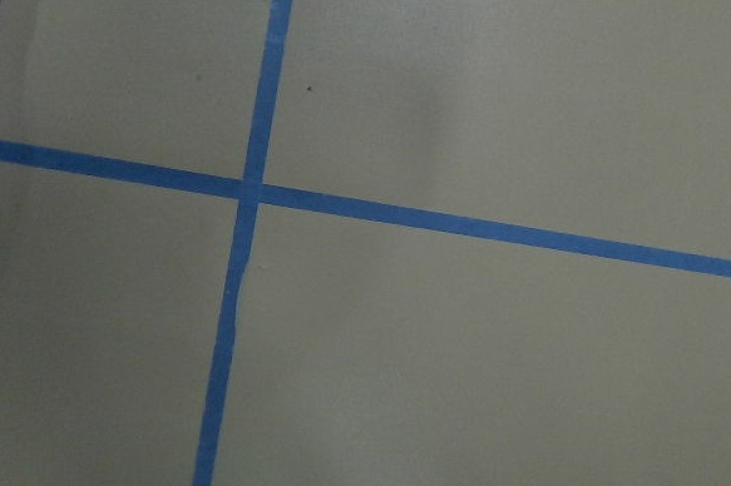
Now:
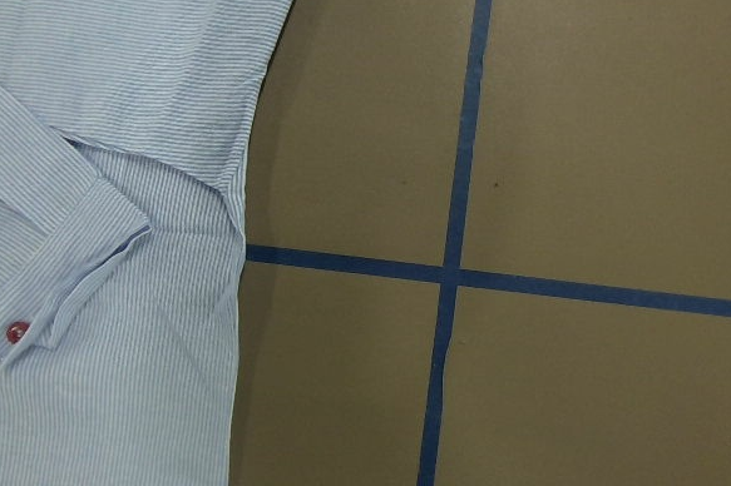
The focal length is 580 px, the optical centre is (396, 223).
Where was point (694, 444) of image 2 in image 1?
[503, 378]
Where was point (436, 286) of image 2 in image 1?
[234, 202]
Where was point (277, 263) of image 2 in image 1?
[33, 166]
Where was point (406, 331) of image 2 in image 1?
[195, 253]
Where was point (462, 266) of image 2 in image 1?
[265, 180]
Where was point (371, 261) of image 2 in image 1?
[155, 169]
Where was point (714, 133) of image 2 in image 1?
[551, 51]
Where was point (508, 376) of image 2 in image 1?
[312, 306]
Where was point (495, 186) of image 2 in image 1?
[309, 90]
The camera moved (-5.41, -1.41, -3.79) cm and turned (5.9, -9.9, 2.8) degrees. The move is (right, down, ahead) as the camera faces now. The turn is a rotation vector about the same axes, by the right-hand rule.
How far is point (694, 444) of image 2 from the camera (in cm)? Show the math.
Same point in image 1: (503, 378)
Lens distortion: small
With the camera's turn undone = (503, 378) rotated by (-5.9, 9.9, -2.8) degrees = (627, 445)
Shift in x = 627 - 694 = -67 px
Pixels from centre = 627 - 396 = 231 px
Depth = (focal length × move right - pixels from centre × move ahead) / shift = (580 × (-5.41) - 231 × (-3.79)) / (-67) = (-3137.8 - (-875.49)) / (-67) = -2262.31 / (-67) = 33.8 cm
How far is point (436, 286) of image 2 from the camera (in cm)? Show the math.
Same point in image 1: (234, 202)
Lens distortion: small
With the camera's turn undone = (234, 202) rotated by (-5.9, 9.9, -2.8) degrees = (339, 267)
Shift in x = 339 - 436 = -97 px
Pixels from centre = 339 - 396 = -57 px
Depth = (focal length × move right - pixels from centre × move ahead) / shift = (580 × (-5.41) - (-57) × (-3.79)) / (-97) = (-3137.8 - 216.03) / (-97) = -3353.83 / (-97) = 34.6 cm
